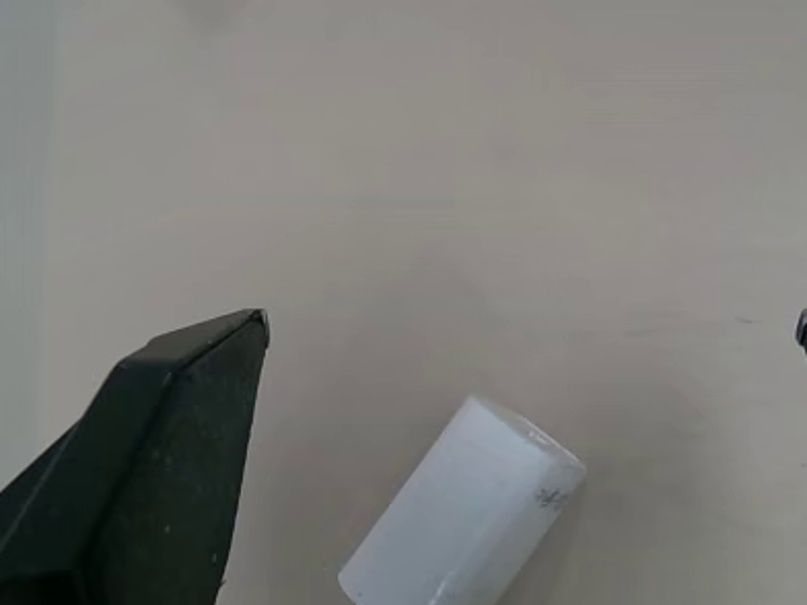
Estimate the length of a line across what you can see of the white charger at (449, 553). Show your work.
Actual size ~ 2.7 cm
Opposite edges: (387, 508), (503, 593)
Apparent size = sqrt((503 - 387)**2 + (593 - 508)**2) = 144 px
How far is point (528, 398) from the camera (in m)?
0.168
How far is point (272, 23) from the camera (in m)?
0.230
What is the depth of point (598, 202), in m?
0.178
